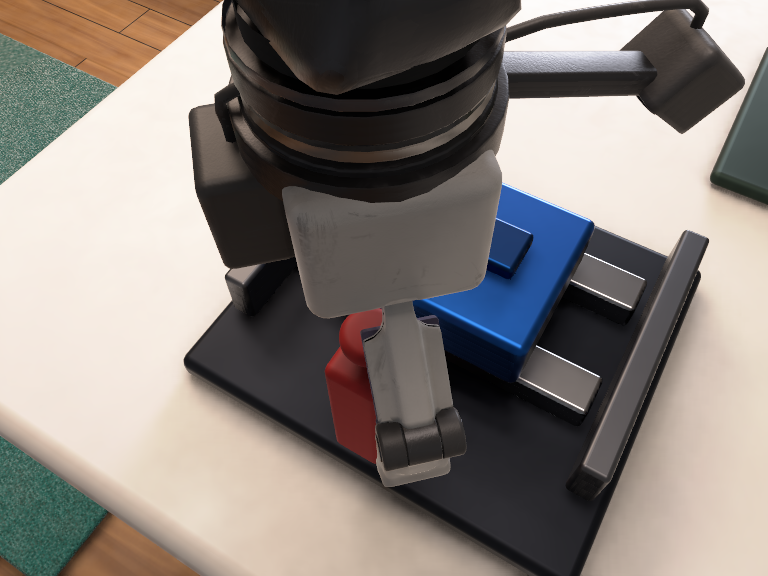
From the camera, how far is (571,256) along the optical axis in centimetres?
36.2

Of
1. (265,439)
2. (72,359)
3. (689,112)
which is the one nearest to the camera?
(689,112)

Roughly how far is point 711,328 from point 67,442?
1.307ft

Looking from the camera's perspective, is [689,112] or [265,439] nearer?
[689,112]

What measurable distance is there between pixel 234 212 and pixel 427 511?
0.237m

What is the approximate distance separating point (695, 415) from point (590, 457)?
0.356ft

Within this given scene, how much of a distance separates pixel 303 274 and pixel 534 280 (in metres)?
0.208

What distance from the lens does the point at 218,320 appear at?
41.2 cm

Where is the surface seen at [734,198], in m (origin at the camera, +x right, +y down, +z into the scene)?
(0.254, -0.065, 0.489)

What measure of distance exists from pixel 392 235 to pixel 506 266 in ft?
0.640

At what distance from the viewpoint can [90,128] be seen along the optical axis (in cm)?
52.8

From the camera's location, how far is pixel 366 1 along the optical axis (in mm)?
111

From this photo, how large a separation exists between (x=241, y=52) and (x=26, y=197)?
0.413m

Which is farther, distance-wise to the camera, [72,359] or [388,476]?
[72,359]

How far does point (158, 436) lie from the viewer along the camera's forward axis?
390 millimetres

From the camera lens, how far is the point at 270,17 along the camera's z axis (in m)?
0.129

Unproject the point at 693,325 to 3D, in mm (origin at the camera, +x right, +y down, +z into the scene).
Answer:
(198, 24, 431)

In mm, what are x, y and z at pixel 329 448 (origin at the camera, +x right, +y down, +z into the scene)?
(-30, 88, 370)

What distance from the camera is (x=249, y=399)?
385mm

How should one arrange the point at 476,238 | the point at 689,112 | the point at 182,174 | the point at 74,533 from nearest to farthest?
the point at 476,238
the point at 689,112
the point at 182,174
the point at 74,533

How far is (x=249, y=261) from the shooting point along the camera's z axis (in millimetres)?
190

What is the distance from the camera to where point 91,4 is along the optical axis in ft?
6.024

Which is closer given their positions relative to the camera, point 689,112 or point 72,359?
point 689,112
